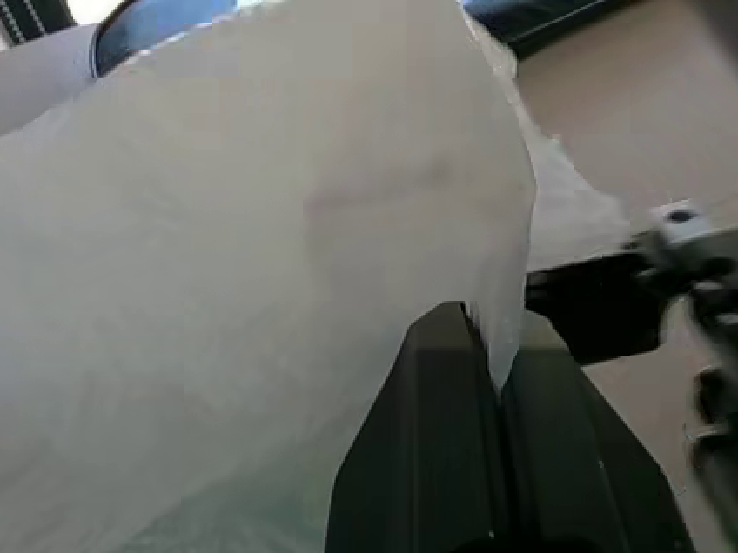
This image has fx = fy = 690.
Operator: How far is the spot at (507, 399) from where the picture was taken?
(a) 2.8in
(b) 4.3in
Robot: (a)
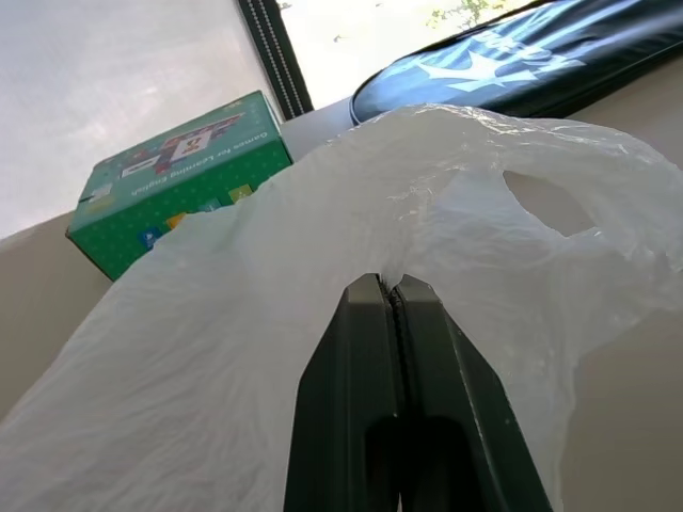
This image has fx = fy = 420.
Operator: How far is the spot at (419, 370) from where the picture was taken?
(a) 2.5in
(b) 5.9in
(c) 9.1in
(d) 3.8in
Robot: (a)
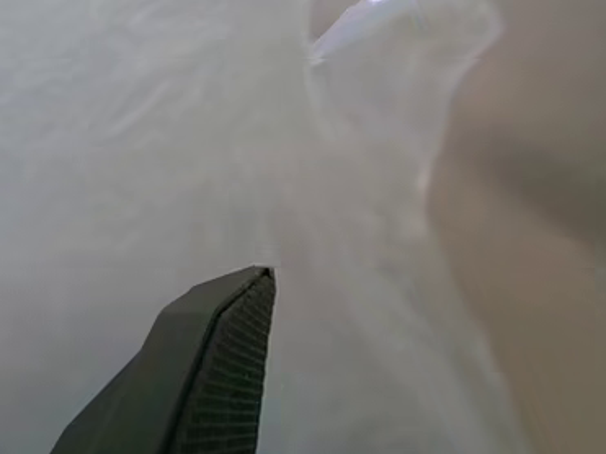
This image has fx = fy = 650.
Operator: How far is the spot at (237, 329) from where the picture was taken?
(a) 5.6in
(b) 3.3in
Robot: (b)
